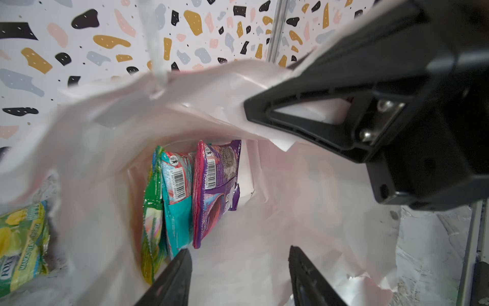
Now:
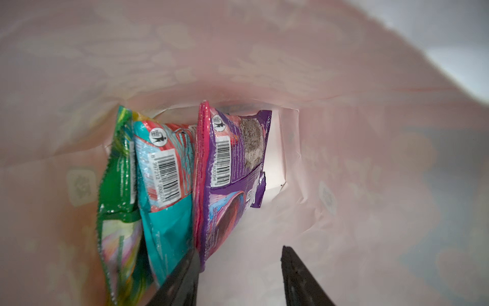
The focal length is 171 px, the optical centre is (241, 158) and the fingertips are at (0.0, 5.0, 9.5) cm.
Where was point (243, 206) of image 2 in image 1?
[224, 204]
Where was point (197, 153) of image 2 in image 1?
[196, 169]
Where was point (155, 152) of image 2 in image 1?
[172, 169]
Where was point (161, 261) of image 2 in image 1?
[174, 237]
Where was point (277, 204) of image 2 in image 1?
[248, 206]
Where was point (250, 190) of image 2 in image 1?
[228, 194]
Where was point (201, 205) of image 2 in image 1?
[198, 201]
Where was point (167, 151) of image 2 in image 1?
[178, 168]
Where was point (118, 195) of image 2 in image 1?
[154, 194]
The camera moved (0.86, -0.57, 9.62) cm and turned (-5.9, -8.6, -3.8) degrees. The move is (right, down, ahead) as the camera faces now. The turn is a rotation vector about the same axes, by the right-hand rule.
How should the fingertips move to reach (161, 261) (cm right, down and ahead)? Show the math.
In image 1: (174, 237)
Lens distortion: small
Without the rotation = (174, 237) rotated by (5.9, 8.6, 3.8) degrees = (200, 210)
Disparity in y = 210 - 261 = -51 px
Pixels from centre = 210 - 158 = 52 px
Depth = (focal length × move down - pixels from centre × move ahead) / disparity = (171 × (-0.57) - 52 × 9.62) / (-51) = (-97.47 - 500.24) / (-51) = -597.71 / (-51) = 11.7 cm
Right of the camera ≈ -5.5 cm
Down from the camera ≈ 6.5 cm
From the fingertips = (right, down, depth) - fingertips = (-5.5, 6.5, 11.7) - (0.0, 5.0, 9.5) = (-5.5, 1.5, 2.2) cm
Between the fingers? no
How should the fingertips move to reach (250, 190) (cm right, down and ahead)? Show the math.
In image 1: (228, 194)
Lens distortion: small, but non-square pixels can throw off triangulation
Depth by eye ≈ 16.6 cm
Right of the camera ≈ 0.8 cm
Down from the camera ≈ 2.9 cm
From the fingertips = (right, down, depth) - fingertips = (0.8, 2.9, 16.6) - (0.0, 5.0, 9.5) = (0.8, -2.1, 7.1) cm
Between the fingers? no
